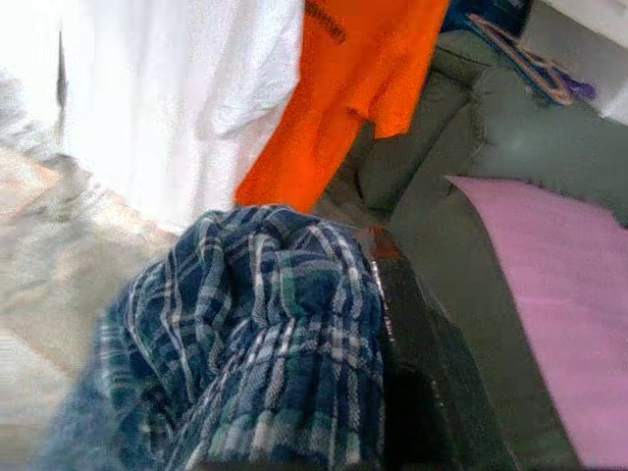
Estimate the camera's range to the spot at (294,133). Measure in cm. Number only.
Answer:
71.4
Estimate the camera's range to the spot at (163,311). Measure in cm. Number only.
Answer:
9.1
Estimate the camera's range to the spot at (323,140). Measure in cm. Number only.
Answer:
71.3
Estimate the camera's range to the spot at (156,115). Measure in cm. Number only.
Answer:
70.5
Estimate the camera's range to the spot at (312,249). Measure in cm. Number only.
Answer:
7.7
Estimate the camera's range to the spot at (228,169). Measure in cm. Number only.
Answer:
69.0
